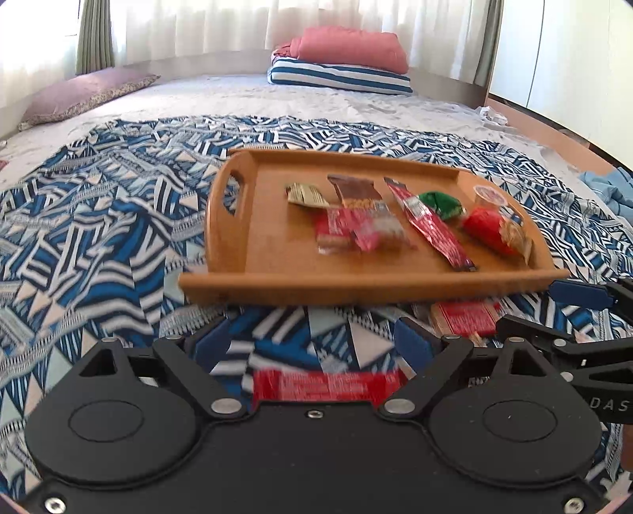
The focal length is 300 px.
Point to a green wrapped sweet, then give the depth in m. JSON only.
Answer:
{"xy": [441, 204], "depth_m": 0.304}

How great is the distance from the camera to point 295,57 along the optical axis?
1.080 meters

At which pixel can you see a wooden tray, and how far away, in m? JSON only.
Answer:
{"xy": [234, 237], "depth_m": 0.233}

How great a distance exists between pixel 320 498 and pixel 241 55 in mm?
1679

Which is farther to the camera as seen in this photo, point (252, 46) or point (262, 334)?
point (252, 46)

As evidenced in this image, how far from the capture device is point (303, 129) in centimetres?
55.5

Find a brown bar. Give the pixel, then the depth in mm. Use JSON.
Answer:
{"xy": [356, 192], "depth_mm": 304}

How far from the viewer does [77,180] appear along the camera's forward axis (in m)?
0.321

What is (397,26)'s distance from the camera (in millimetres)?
1242

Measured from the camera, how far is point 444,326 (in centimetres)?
19.5

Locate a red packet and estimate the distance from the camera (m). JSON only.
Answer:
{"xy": [328, 386], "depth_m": 0.146}

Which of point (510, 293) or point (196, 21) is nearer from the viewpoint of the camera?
point (510, 293)

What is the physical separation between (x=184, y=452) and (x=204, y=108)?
79.4 centimetres

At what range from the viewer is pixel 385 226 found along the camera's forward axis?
24.6cm

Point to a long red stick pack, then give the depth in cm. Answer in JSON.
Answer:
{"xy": [431, 227], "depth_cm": 27.5}

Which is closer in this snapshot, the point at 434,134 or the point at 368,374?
the point at 368,374

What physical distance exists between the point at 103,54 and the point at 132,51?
0.585ft

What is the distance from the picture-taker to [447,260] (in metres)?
0.257

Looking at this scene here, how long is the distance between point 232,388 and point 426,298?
153mm

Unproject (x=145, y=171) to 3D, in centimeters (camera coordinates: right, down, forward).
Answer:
(-23.1, -10.6, 34.4)

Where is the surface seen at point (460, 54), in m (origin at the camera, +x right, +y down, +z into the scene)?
(0.869, -1.166, 1.319)

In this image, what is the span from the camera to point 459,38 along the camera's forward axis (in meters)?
1.260
